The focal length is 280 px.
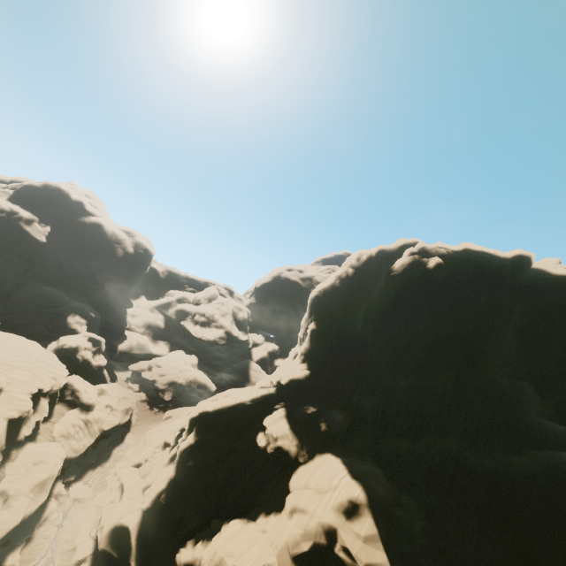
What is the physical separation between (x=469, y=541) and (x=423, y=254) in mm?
24707

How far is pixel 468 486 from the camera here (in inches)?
942

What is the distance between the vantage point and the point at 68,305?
190 ft

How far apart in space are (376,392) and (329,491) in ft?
42.6

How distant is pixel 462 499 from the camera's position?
2333 centimetres

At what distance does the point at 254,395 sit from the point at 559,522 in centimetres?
2706

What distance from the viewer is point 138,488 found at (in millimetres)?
32344

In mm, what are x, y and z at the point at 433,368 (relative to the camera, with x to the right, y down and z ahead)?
(16051, 9085, 30125)

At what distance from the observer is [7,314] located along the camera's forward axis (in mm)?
49938

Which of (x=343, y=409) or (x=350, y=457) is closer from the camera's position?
(x=350, y=457)

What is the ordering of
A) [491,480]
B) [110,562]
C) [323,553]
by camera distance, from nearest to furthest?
[323,553], [491,480], [110,562]

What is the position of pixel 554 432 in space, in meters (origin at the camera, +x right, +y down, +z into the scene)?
(25.10, 13.88, 26.20)

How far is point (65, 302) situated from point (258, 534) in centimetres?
5838

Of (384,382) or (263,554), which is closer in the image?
(263,554)

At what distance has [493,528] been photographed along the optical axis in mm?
21875

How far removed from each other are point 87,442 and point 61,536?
11.5 metres

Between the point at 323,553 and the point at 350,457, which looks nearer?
the point at 323,553

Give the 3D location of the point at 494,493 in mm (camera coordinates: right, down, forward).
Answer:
(17425, 17352, 23281)

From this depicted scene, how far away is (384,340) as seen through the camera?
3169cm

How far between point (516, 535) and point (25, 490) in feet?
146

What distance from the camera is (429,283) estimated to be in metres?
28.9

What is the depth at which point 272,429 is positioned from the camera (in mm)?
28641

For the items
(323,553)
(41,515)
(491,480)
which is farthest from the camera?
(41,515)
